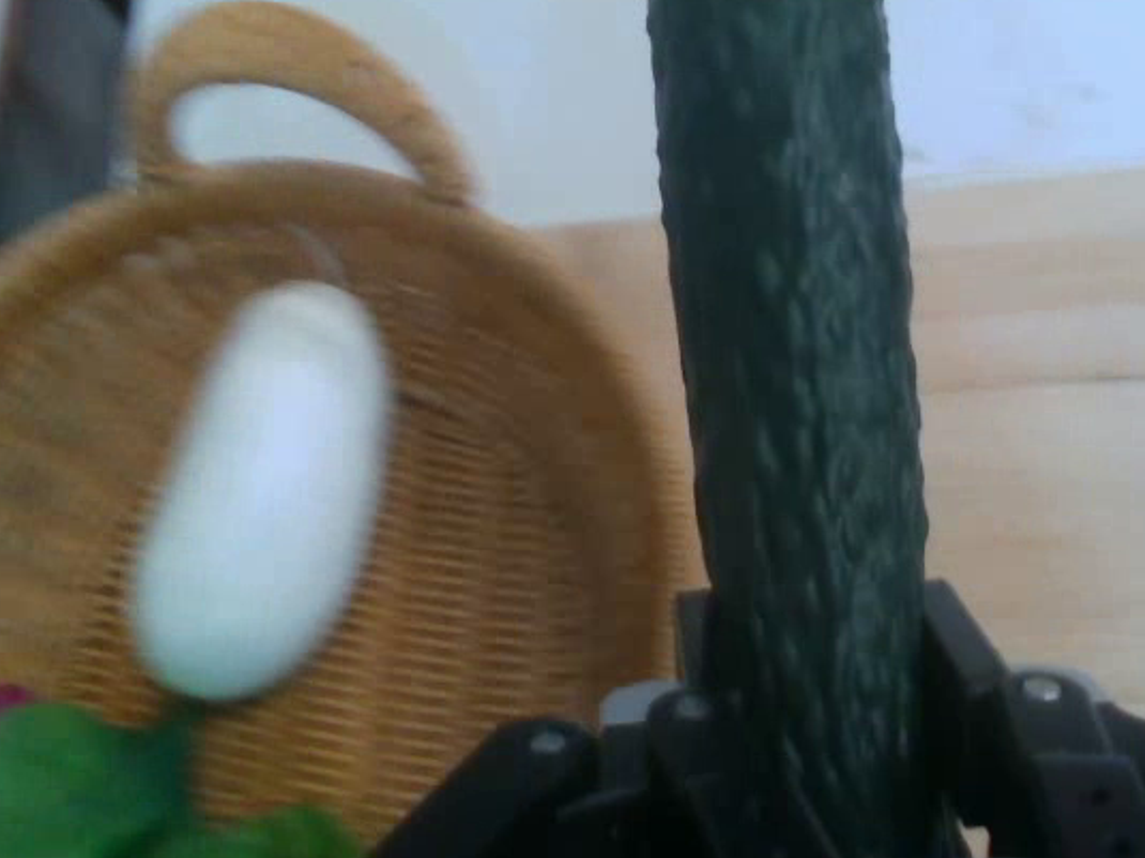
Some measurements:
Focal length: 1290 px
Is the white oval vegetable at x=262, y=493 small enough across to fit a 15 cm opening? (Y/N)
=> Y.
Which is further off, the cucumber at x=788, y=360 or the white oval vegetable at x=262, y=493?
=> The white oval vegetable.
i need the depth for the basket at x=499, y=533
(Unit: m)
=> 0.406 m.
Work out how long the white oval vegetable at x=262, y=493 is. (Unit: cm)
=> 12.7 cm.
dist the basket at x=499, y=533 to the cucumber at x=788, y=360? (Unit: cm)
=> 26.4 cm.
